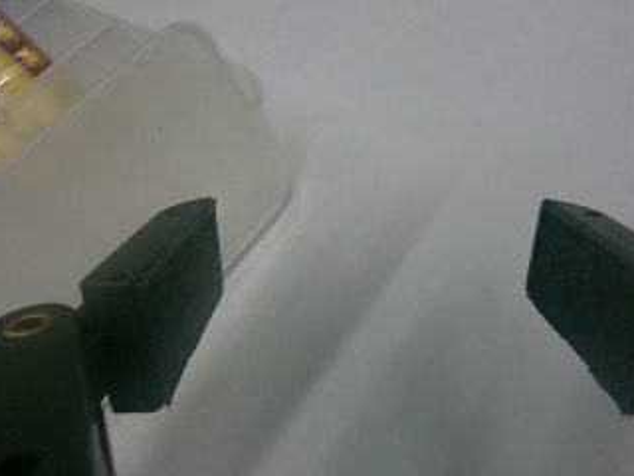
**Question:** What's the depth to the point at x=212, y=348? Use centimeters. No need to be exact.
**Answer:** 16cm

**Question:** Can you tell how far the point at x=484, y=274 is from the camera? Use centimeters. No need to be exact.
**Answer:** 15cm

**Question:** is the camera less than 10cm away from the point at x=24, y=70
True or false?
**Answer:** False

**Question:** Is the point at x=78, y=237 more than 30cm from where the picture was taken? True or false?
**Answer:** False

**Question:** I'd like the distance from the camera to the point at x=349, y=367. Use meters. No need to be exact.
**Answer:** 0.14m

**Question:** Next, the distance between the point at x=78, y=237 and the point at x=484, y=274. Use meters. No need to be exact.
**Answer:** 0.13m

